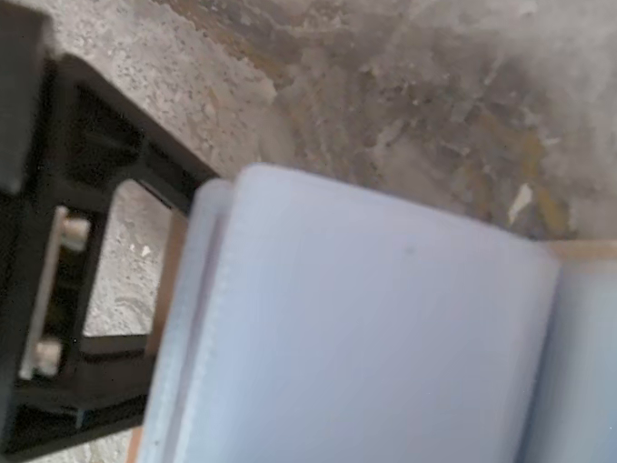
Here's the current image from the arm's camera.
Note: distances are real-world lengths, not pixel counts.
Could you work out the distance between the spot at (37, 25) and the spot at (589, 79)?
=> Roughly 10.4 cm in a straight line.
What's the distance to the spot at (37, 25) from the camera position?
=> 6.7 cm from the camera.
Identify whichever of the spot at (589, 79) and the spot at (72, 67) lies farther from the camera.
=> The farther one is the spot at (589, 79).
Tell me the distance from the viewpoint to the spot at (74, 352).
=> Looks like 10.0 cm.
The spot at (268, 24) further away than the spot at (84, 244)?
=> yep
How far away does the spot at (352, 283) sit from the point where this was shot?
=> That's 9.6 cm.
